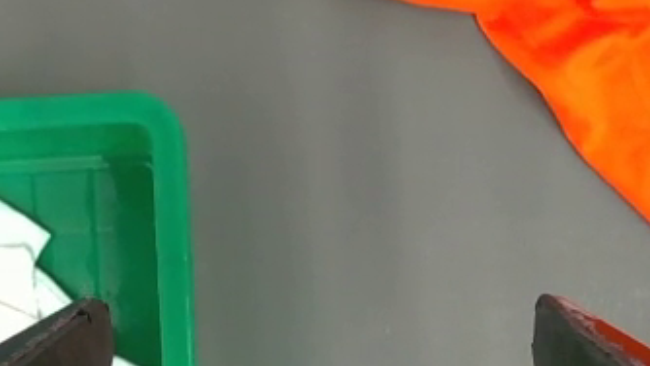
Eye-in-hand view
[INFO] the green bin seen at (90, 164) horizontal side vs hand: Left.
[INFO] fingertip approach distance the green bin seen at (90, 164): 15.0 cm.
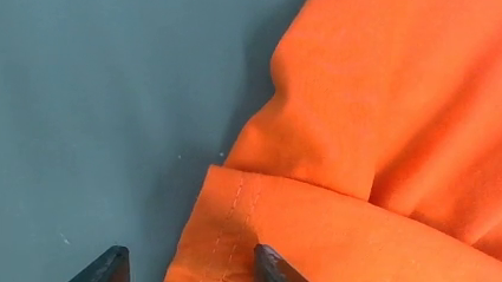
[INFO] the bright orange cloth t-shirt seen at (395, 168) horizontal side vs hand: Right.
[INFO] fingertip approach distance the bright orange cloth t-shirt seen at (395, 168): 2.6 cm.
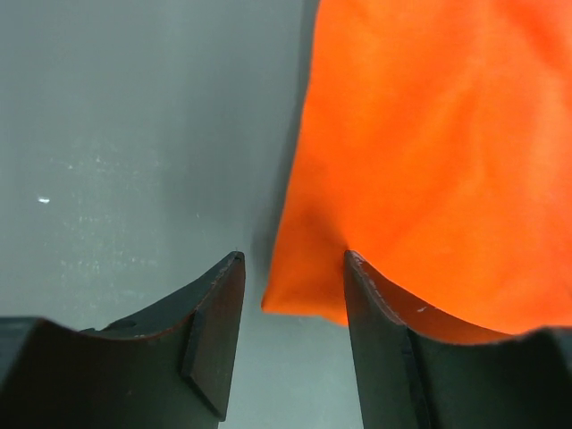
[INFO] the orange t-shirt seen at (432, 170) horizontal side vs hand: Right.
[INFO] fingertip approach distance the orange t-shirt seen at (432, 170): 3.3 cm.
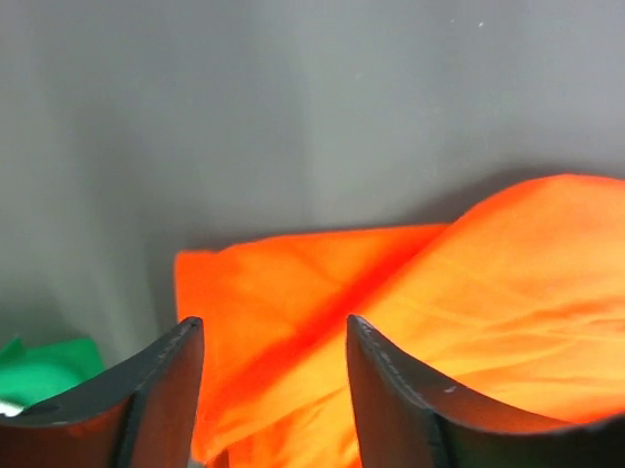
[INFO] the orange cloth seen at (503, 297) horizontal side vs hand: Right.
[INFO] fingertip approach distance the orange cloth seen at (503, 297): 6.1 cm.
